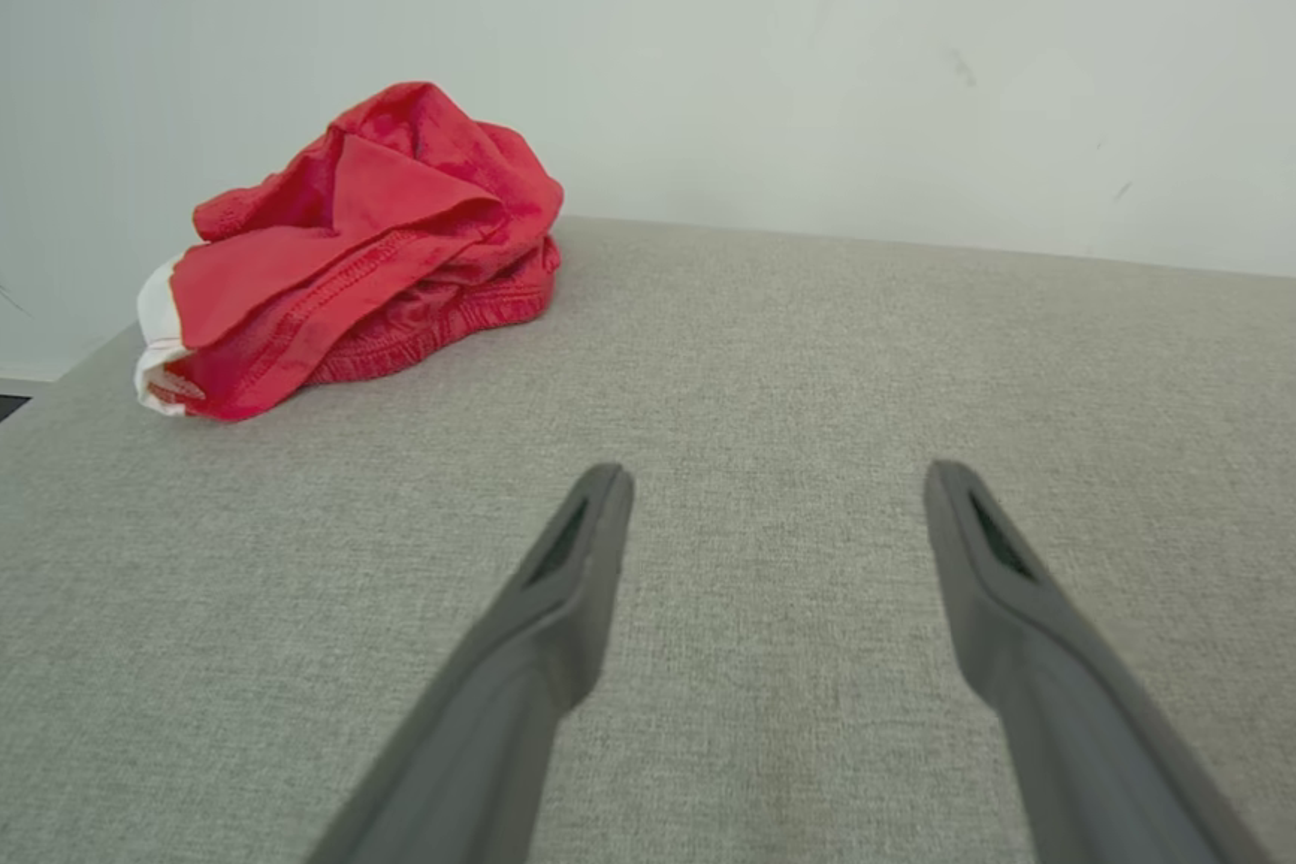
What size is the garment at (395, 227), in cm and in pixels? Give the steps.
True span ~ 16.1 cm
Opposite edges: (143, 326), (544, 170)
Span in the image = sqrt((544 - 143)**2 + (326 - 170)**2) = 430 px
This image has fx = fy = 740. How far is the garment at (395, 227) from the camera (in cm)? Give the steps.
Depth = focal length * true span / span in the image = 740 * 16.1 / 430 = 27.7 cm
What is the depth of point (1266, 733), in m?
0.185
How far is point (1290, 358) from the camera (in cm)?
33.0
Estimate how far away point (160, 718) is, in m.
0.177
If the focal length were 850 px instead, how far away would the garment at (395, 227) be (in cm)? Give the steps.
Depth = focal length * true span / span in the image = 850 * 16.1 / 430 = 31.8 cm
